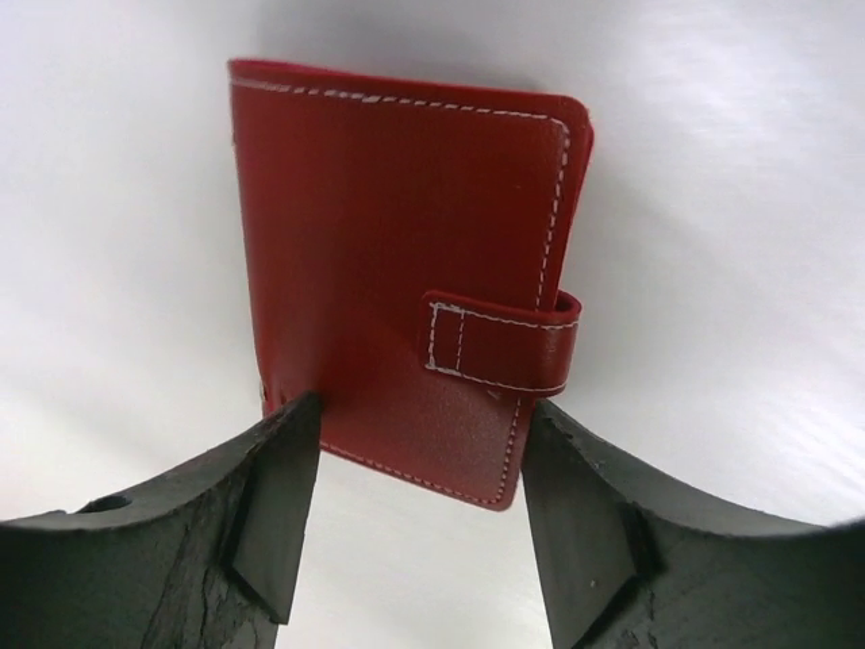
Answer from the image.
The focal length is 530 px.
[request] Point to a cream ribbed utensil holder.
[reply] I'd need a view that shows the cream ribbed utensil holder, and this one doesn't.
[request] How far ahead along the tool axis is the dark red card holder @ (x=392, y=245) from the TCP, in centimetres? Reply in plain English.
[reply] In the pointing direction, the distance still to close between the jaws and the dark red card holder @ (x=392, y=245) is 0.9 cm.
